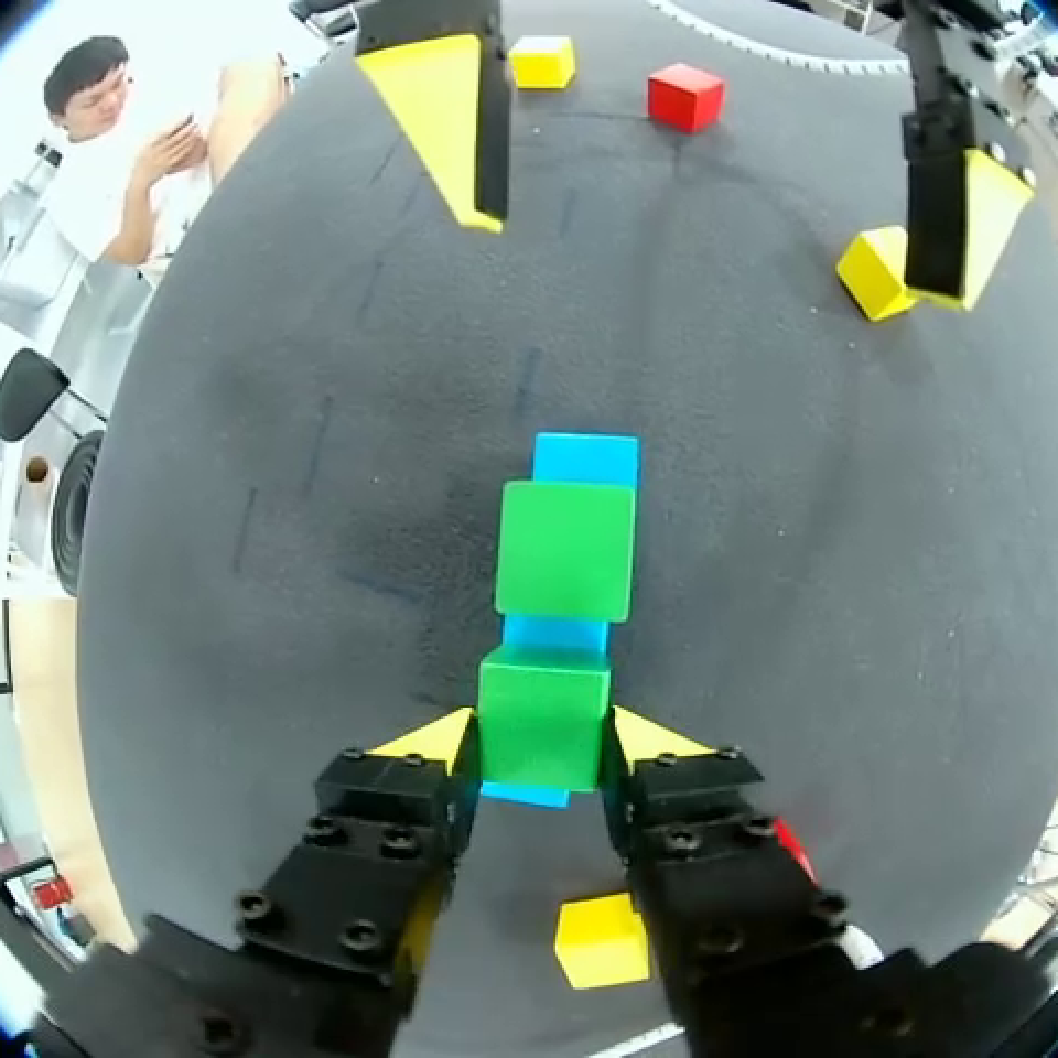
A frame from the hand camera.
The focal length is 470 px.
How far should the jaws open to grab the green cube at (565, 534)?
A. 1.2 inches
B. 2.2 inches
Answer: A
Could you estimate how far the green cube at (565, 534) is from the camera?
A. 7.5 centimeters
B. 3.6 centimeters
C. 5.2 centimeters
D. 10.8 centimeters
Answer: D
